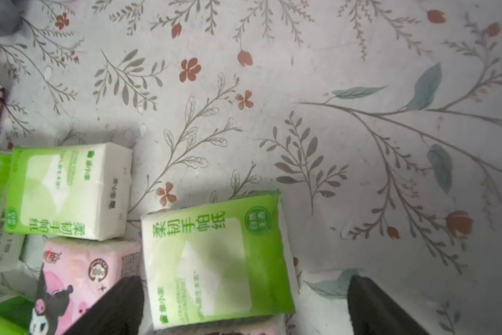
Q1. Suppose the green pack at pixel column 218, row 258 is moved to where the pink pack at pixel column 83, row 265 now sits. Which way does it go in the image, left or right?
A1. Left.

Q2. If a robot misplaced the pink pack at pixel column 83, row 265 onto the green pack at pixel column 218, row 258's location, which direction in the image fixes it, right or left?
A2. Left.

